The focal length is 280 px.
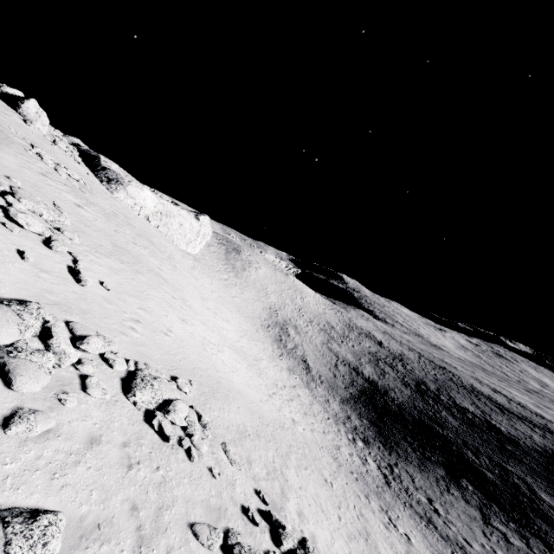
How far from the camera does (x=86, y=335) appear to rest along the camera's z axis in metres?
10.6

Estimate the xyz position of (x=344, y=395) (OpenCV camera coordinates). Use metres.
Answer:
(11.22, 19.77, 46.34)

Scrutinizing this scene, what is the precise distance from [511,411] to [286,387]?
6366 centimetres

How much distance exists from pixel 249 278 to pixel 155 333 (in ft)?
167

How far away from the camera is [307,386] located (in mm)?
43125

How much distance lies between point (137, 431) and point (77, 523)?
3.48m

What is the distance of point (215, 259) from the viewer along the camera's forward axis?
203ft

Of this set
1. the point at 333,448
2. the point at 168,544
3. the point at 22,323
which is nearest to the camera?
the point at 168,544

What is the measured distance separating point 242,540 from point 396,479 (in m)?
27.5

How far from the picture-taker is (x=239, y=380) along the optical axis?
901 inches

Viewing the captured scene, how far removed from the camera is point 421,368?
7362 cm

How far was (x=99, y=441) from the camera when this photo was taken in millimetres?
7500

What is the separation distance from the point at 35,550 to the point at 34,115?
146ft

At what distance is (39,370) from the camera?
7562 mm

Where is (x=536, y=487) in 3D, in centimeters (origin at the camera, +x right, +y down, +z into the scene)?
(3366, 2737, 3597)

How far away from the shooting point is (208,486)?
9391 mm

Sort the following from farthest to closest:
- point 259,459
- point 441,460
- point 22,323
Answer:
point 441,460
point 259,459
point 22,323

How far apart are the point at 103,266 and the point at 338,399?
39668 mm

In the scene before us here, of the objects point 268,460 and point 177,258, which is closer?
point 268,460

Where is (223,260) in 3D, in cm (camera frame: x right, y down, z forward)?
(-1252, -397, 6512)

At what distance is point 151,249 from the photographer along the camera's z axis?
101ft

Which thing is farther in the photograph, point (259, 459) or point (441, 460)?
point (441, 460)

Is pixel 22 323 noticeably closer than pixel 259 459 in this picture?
Yes
